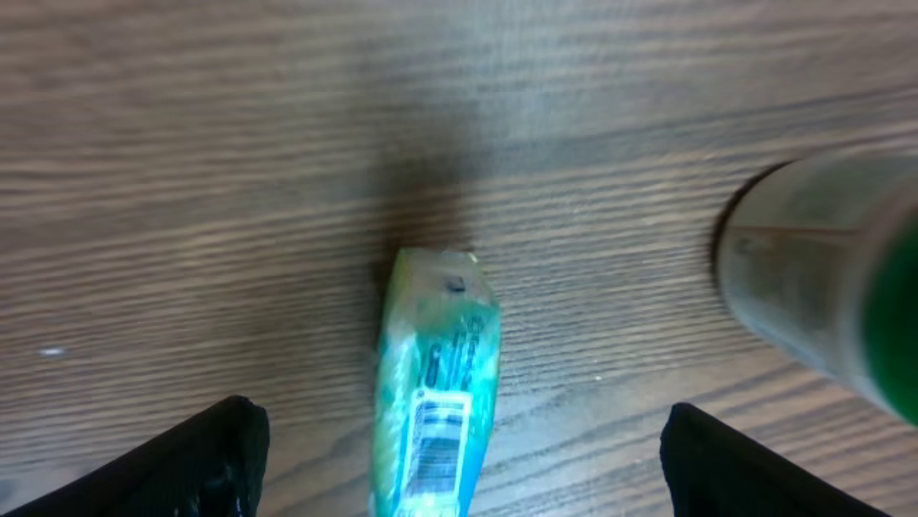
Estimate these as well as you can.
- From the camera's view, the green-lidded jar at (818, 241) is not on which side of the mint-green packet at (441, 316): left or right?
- left
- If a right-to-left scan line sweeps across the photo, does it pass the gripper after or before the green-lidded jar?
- after
